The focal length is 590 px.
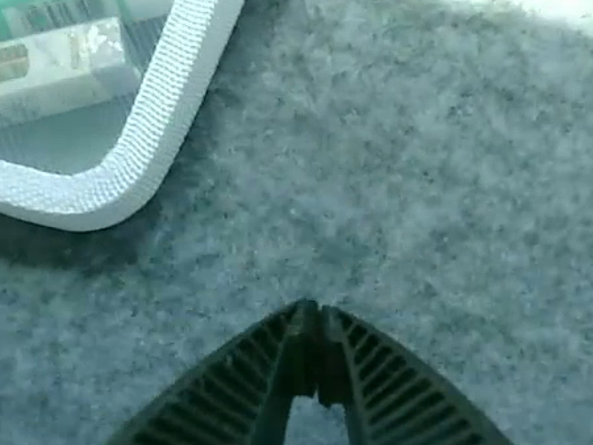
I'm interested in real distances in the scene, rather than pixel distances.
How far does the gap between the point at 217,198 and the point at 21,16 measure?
0.234 feet

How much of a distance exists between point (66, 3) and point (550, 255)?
0.143 meters

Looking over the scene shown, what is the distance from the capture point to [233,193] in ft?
0.522

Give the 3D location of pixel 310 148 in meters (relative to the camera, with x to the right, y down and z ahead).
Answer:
(0.004, -0.020, 0.159)

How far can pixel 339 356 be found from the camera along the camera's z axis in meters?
0.114

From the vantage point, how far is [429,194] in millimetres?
152

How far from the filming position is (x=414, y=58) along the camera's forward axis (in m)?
0.161

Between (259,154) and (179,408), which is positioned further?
(259,154)

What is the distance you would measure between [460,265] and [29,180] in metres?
0.106

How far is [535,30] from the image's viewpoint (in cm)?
15.9

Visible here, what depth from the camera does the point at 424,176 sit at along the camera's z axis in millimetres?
153

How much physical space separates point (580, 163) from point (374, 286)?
0.207 feet

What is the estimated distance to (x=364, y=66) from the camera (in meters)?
0.163

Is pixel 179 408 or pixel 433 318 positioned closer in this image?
pixel 179 408

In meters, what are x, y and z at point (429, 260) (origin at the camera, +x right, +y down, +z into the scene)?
(0.034, 0.010, 0.148)

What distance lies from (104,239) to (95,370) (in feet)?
0.108

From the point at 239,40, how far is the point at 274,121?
0.089ft

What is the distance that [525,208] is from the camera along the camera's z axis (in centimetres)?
14.8

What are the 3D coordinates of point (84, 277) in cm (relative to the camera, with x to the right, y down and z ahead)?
(-5.4, 1.4, 15.9)

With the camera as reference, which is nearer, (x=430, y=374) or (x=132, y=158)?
(x=430, y=374)

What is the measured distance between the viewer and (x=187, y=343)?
15.1 centimetres
